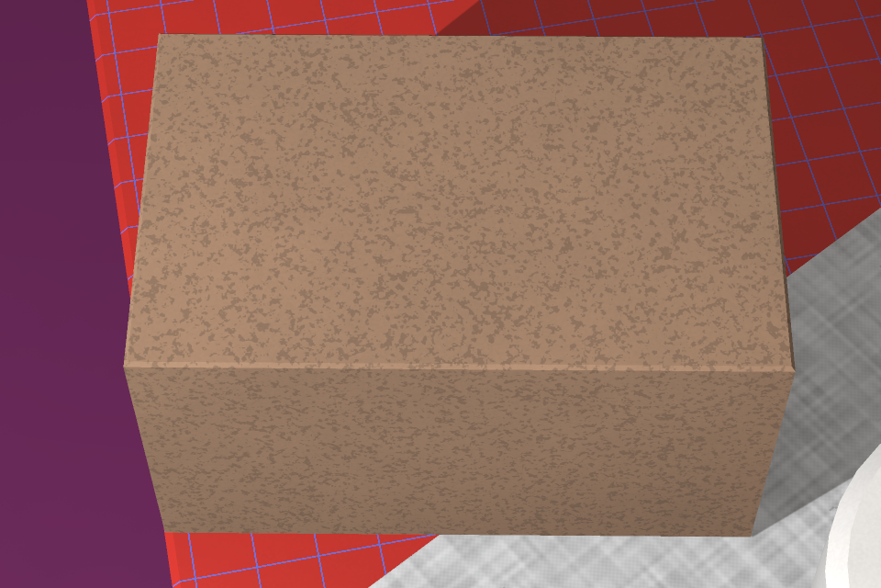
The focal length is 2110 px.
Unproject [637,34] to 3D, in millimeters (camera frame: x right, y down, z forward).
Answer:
(52, -69, 561)

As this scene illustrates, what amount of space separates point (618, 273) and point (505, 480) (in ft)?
0.187

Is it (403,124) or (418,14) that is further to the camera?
(418,14)

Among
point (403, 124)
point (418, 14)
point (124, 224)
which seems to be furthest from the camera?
point (418, 14)

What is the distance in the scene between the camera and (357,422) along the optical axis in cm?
43.7

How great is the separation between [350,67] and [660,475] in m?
0.111

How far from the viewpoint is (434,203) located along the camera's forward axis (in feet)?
1.440

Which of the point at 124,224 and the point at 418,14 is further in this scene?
the point at 418,14

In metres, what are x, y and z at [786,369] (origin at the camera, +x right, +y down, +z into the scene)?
(0.068, 0.015, 0.418)

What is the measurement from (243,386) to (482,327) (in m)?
0.049

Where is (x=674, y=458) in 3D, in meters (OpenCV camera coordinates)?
(0.050, 0.035, 0.449)

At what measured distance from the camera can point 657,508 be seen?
1.536ft

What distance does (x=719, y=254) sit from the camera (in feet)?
1.417

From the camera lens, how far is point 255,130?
44.9 cm

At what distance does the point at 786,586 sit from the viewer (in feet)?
1.555

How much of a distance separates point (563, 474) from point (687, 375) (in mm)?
48

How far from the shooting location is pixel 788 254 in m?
0.523

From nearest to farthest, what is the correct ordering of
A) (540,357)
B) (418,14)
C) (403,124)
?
1. (540,357)
2. (403,124)
3. (418,14)

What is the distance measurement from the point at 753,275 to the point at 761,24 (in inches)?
5.96

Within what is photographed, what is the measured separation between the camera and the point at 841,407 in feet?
1.636

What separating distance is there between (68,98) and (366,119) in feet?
3.008

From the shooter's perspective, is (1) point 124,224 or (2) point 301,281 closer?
(2) point 301,281

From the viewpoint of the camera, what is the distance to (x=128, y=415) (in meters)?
1.212
